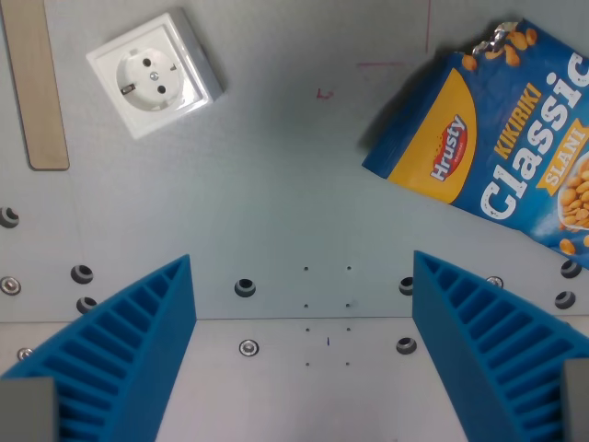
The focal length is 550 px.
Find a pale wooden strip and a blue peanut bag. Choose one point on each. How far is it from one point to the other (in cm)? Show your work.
Pale wooden strip: pixel (39, 87), depth ≈ 50.3 cm
Blue peanut bag: pixel (502, 138), depth ≈ 49.8 cm
Gap across the image ≈ 41.6 cm
Depth gap = 50.3 − 49.8 = 0.5 cm
Straight-line distance = √(gap across the image² + depth gap²) = √(41.6² + 0.5²) = 41.6 cm
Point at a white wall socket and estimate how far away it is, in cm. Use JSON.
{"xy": [155, 72], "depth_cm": 46.0}
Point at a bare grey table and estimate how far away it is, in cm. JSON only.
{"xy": [294, 184], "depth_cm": 55.2}
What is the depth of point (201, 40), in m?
0.49
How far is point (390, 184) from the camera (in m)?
0.56
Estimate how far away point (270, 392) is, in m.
0.67
